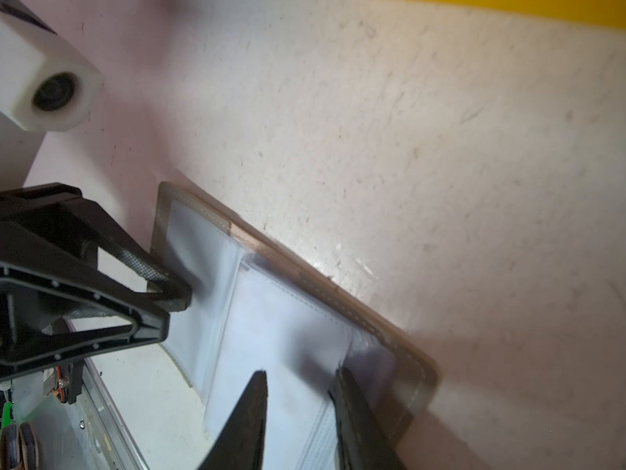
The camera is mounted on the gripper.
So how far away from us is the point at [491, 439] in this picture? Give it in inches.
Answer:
3.1 in
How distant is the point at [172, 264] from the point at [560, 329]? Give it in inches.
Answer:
6.8 in
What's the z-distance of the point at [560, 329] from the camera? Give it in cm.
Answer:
6.8 cm
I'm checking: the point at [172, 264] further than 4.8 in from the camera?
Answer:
Yes
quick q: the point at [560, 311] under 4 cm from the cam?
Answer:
No
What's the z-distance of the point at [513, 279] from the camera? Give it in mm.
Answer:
72 mm
